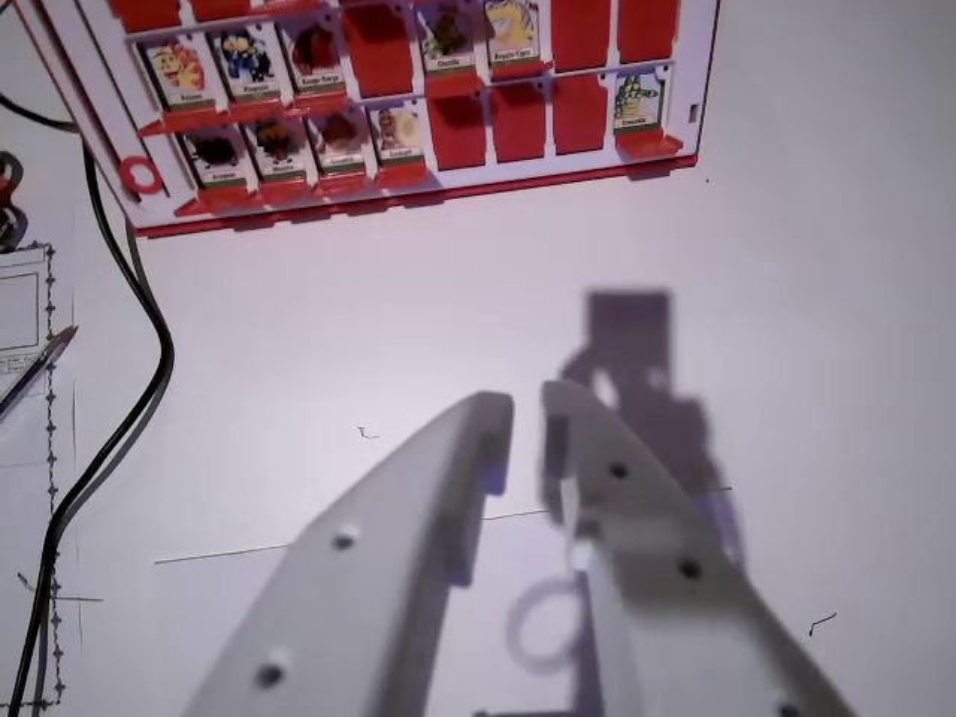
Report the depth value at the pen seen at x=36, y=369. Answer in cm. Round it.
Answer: 28 centimetres
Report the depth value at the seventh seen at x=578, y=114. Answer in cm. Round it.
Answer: 26 centimetres
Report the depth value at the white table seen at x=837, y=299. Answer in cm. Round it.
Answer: 28 centimetres
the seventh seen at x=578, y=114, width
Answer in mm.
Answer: 27 millimetres
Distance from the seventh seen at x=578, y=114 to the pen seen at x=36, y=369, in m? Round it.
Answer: 0.32 metres
